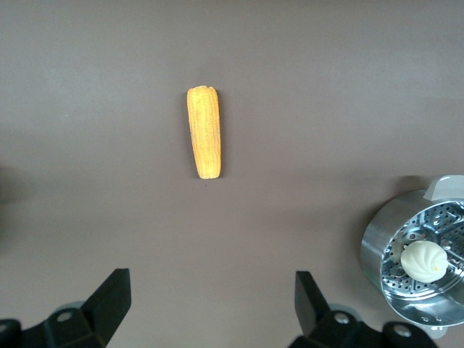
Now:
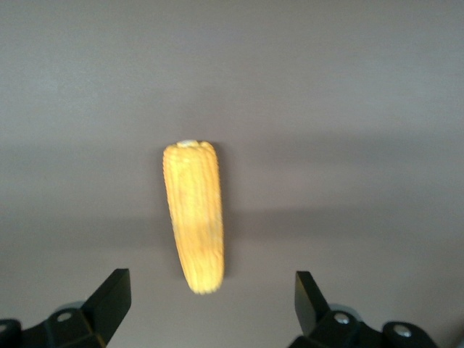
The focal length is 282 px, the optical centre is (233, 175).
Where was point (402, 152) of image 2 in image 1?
[327, 97]
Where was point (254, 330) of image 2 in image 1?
[240, 214]
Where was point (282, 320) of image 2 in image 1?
[257, 207]
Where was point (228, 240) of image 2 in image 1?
[223, 151]
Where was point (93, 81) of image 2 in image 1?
[146, 52]
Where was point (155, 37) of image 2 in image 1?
[183, 27]
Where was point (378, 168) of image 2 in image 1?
[313, 106]
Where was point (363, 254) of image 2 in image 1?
[307, 162]
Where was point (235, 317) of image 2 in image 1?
[227, 205]
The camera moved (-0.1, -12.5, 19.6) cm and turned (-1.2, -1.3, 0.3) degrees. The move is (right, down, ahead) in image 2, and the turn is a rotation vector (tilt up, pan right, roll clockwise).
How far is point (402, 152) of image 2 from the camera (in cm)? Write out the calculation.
In image 1: (327, 97)
Lens distortion: small
Corrected for the turn = (327, 97) rotated by (1.2, 1.3, -0.3) degrees = (334, 89)
Shift in x = 334 − 402 = -68 px
Pixels from centre = 334 − 233 = 101 px
Depth = (focal length × move right − pixels from centre × move ahead) / shift = (282 × (-0.1) − 101 × 19.6) / (-68) = (-28.2 − 1979.6) / (-68) = -2007.8 / (-68) = 29.5 cm
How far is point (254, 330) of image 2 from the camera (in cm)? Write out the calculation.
In image 1: (240, 214)
Lens distortion: small
Corrected for the turn = (240, 214) rotated by (1.2, 1.3, -0.3) degrees = (247, 208)
Shift in y = 208 − 330 = -122 px
Pixels from centre = 208 − 175 = 33 px
Depth = (focal length × move down − pixels from centre × move ahead) / shift = (282 × (-12.5) − 33 × 19.6) / (-122) = (-3525 − 646.8) / (-122) = -4171.8 / (-122) = 34.2 cm
